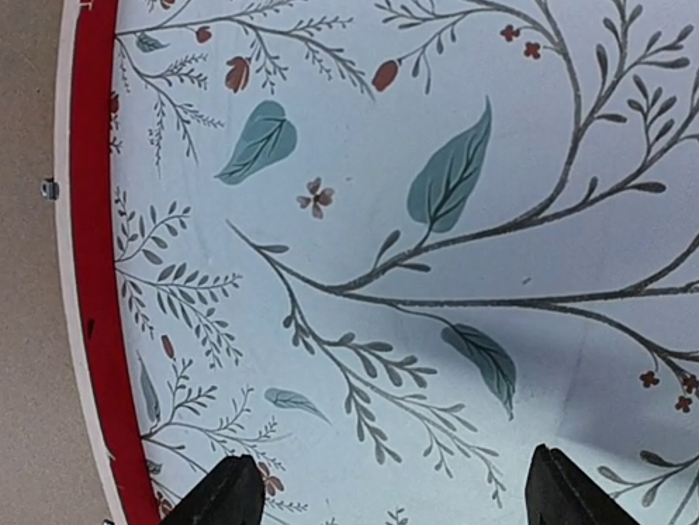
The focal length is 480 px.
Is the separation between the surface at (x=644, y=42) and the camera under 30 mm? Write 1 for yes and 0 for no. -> 0
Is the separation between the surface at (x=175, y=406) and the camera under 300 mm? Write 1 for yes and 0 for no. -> 1
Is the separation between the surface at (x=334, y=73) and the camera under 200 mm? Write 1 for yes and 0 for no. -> 1
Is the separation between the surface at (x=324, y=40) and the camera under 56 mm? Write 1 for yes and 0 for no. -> 0
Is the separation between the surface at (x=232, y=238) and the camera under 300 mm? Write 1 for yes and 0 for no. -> 1
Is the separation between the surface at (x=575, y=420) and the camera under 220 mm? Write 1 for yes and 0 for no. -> 1
